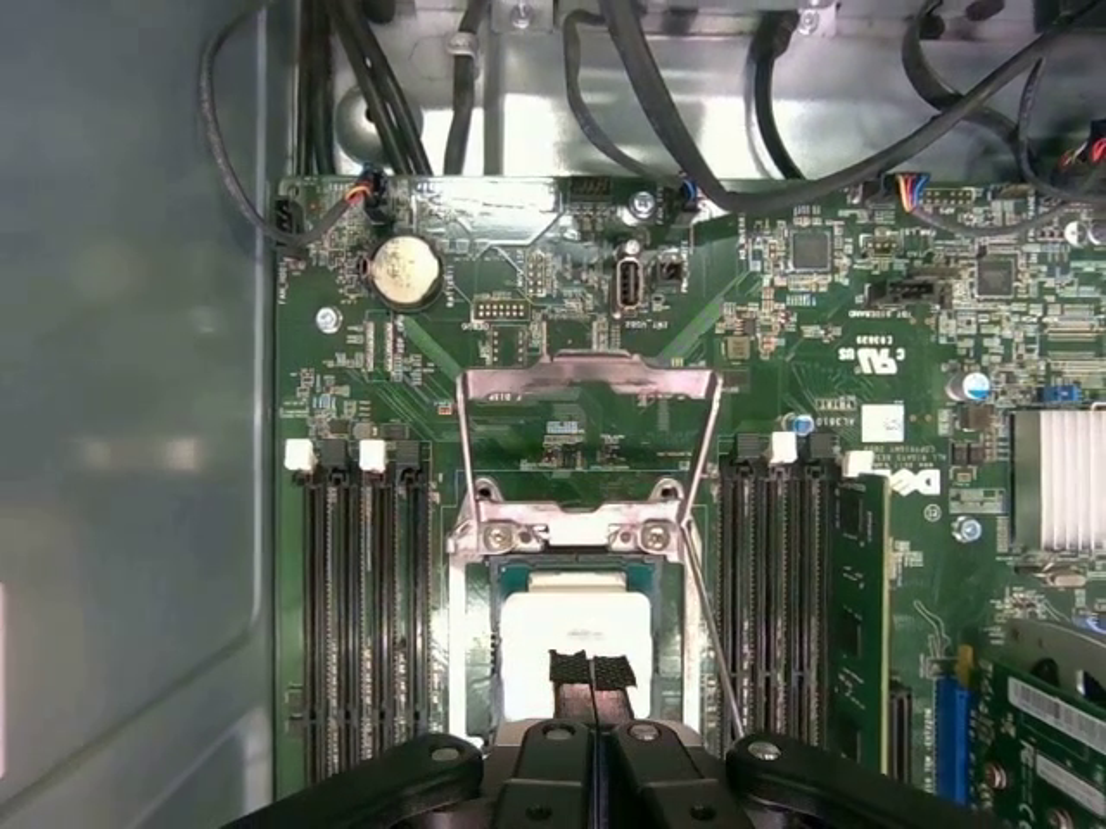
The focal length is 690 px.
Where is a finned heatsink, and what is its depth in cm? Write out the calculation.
Position in the image: (1058, 444)
Edges: (1059, 411), (1059, 551)
Apparent span = 551 - 411 = 140 px
Physical span ≈ 4.2 cm
Depth = focal length · physical span / apparent span = 690 · 4.2 / 140 = 20.7 cm
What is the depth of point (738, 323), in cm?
21.0
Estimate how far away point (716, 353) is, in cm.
21.0
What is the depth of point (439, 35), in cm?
22.4
